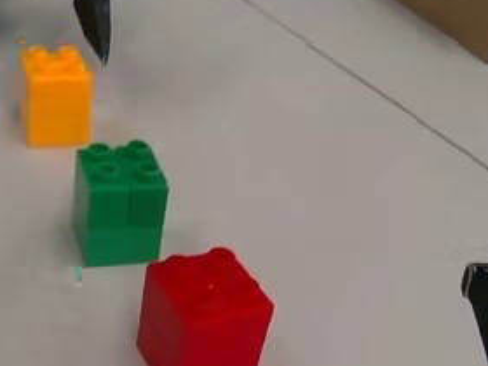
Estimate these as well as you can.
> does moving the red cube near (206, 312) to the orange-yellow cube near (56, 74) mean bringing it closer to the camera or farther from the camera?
farther
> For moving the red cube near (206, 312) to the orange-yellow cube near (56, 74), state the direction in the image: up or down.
up
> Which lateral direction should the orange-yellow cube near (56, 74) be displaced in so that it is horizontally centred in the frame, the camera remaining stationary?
right
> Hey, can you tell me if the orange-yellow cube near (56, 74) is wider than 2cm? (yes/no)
yes
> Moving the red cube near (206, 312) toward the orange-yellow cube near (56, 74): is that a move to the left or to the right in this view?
left
